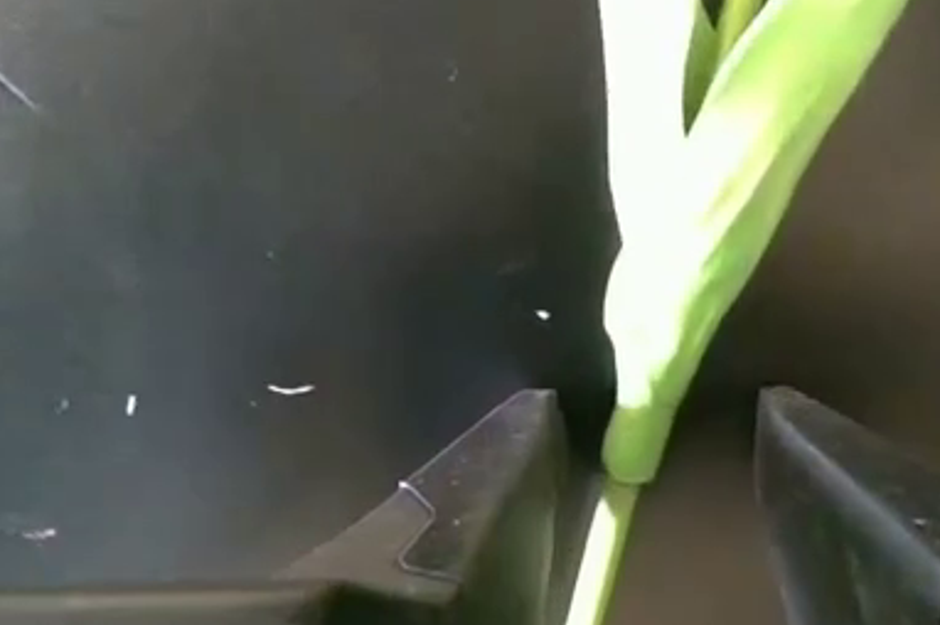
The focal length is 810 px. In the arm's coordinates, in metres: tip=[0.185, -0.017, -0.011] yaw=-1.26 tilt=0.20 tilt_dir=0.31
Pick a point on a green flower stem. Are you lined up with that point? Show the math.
Green flower stem: pixel (601, 554)
Going straight down, the gripper lands at: (666, 418)
Gap right in the picture: about -0.008 m
Gap up in the picture: about -0.019 m
Picture right, in the arm's axes = (cos(yaw), sin(yaw)) = (cos(-1.26), sin(-1.26)) = (0.306, -0.952)
Picture up, in the arm's axes = (-sin(yaw), cos(yaw)) = (0.952, 0.306)
Move = gap right * picture right + gap up * picture up = -0.008 * (0.306, -0.952) + (-0.019) * (0.952, 0.306) = (-0.021, 0.002) m
New position = tip + move = (0.185, -0.017) + (-0.021, 0.002) = (0.164, -0.015) m
Distance to move = sqrt((-0.021)^2 + 0.002^2) = 0.021 m
Lined up (within 0.02 m)? 0.021 >= 0.02, so no
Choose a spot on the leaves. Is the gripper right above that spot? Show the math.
Leaves: pixel (736, 111)
Going straight down, the gripper lands at: (666, 418)
Gap right in the picture: about 0.007 m
Gap up in the picture: about 0.040 m
Picture right, in the arm's axes = (cos(yaw), sin(yaw)) = (cos(-1.26), sin(-1.26)) = (0.306, -0.952)
Picture up, in the arm's axes = (-sin(yaw), cos(yaw)) = (0.952, 0.306)
Move = gap right * picture right + gap up * picture up = 0.007 * (0.306, -0.952) + 0.040 * (0.952, 0.306) = (0.040, 0.006) m
New position = tip + move = (0.185, -0.017) + (0.040, 0.006) = (0.225, -0.011) m
Distance to move = sqrt(0.040^2 + 0.006^2) = 0.040 m
Lined up (within 0.02 m)? 0.040 >= 0.02, so no
